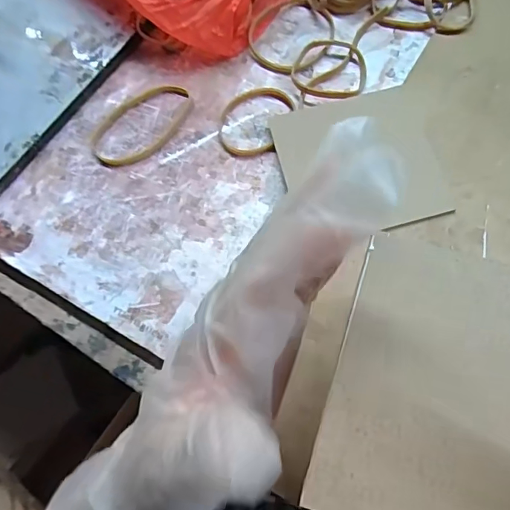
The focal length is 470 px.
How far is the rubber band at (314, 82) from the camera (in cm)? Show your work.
Endpoints: (289, 74), (367, 74)
Real span ≈ 6.0 cm
Apparent span = 367 − 289 = 78 px
Depth = focal length × real span ÷ apparent span = 470 × 6.0 ÷ 78 = 36.2 cm
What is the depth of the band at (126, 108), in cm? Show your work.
Endpoints: (96, 158), (187, 90)
Real span ≈ 8.5 cm
Apparent span = √((187 − 96)² + (158 − 90)²) = 114 px
Depth = focal length × real span ÷ apparent span = 470 × 8.5 ÷ 114 = 35.0 cm
